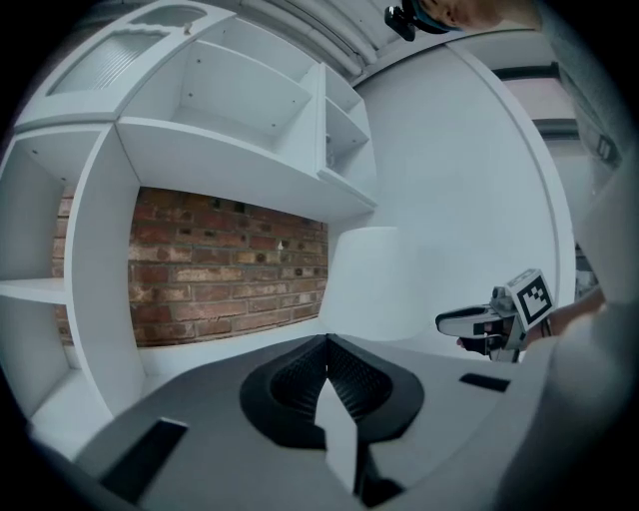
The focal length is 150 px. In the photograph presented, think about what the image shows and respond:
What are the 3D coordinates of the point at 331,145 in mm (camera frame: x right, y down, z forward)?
(47, -483, 565)

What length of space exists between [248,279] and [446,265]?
2.535 feet

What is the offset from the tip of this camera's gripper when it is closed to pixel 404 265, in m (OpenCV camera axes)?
(0.123, -0.038, 0.108)

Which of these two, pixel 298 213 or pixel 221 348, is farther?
pixel 298 213

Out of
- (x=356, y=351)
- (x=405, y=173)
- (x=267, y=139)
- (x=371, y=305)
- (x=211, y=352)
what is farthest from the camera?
(x=405, y=173)

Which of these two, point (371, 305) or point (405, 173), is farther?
point (405, 173)

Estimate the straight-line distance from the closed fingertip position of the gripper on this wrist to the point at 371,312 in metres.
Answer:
0.12

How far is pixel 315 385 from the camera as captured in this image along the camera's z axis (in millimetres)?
83

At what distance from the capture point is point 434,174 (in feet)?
1.68

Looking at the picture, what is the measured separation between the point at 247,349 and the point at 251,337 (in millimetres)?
41

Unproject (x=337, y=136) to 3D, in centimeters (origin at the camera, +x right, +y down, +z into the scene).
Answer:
(6.8, -48.6, 51.1)

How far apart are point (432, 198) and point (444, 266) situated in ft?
0.97

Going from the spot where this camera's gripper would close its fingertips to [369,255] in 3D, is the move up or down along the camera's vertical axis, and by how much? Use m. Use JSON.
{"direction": "up", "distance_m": 0.055}

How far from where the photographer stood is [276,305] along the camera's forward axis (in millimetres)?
563

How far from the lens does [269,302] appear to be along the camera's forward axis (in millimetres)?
545

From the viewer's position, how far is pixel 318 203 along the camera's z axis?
0.47 m

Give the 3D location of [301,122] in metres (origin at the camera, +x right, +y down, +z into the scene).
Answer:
(-0.062, -0.417, 0.373)

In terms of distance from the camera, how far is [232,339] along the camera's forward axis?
0.38 metres

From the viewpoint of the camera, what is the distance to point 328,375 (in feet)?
0.32

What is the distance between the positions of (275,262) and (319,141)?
0.44 metres

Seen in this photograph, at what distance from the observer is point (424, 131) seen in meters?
0.53

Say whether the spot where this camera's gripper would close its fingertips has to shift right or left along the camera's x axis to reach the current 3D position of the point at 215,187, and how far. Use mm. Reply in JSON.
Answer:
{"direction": "left", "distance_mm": 282}

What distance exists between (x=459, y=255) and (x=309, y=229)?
66.4 cm

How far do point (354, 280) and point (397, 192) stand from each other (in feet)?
2.00

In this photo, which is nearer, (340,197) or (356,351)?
(356,351)

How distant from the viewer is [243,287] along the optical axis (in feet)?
1.58

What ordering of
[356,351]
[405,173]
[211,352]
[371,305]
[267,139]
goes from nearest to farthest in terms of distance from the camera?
[356,351] → [371,305] → [211,352] → [267,139] → [405,173]
